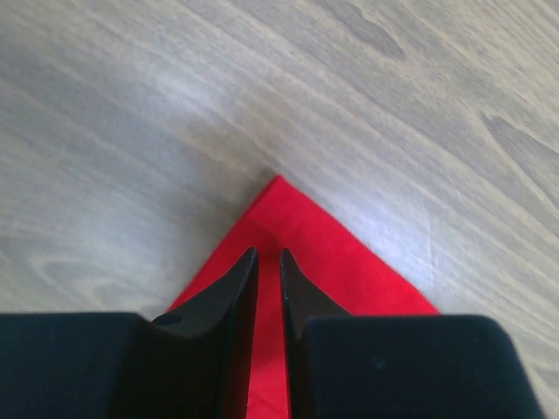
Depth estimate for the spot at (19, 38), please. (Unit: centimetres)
approx. 13.1 centimetres
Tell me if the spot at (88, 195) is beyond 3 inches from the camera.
yes
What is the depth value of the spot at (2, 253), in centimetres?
approx. 14.6 centimetres
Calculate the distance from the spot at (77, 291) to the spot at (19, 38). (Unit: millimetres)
approx. 106 millimetres
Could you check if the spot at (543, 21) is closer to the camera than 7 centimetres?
no
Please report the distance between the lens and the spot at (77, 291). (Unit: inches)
approx. 6.1 inches
